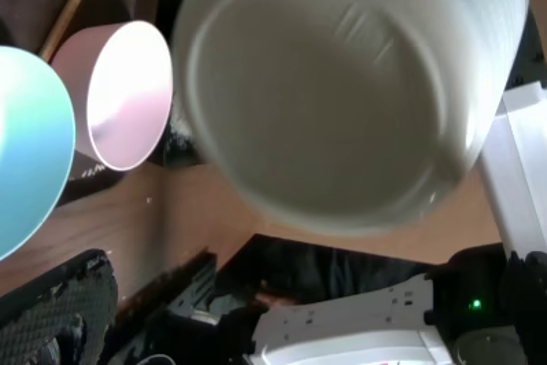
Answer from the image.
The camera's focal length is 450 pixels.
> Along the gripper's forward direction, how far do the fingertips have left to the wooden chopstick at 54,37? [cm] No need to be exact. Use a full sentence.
In the gripper's forward direction, the gap from the tips to the wooden chopstick at 54,37 measures 24 centimetres.
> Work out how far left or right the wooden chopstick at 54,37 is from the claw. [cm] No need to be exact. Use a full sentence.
To line the gripper up with the wooden chopstick at 54,37, it needs to move 18 centimetres left.
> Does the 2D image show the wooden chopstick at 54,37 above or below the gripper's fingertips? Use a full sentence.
In the 2D image, the wooden chopstick at 54,37 is above the gripper's fingertips.
